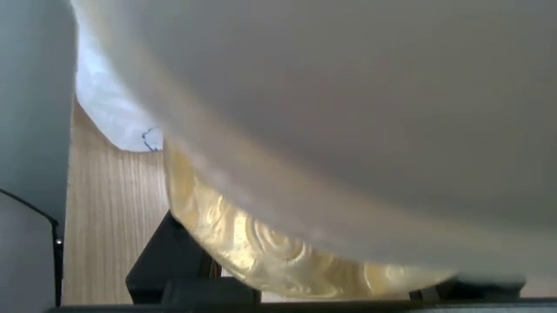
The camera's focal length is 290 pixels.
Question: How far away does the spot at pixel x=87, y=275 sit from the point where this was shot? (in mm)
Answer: That's 212 mm.

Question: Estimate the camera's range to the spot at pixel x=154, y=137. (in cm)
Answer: The depth is 28.1 cm.

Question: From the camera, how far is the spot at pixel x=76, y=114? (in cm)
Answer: Its depth is about 26.3 cm.

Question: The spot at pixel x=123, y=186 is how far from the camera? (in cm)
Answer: The spot at pixel x=123, y=186 sits about 25.5 cm away.

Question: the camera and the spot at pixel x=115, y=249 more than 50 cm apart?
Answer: No

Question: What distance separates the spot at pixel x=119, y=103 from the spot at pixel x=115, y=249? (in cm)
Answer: The distance is about 12.5 cm.

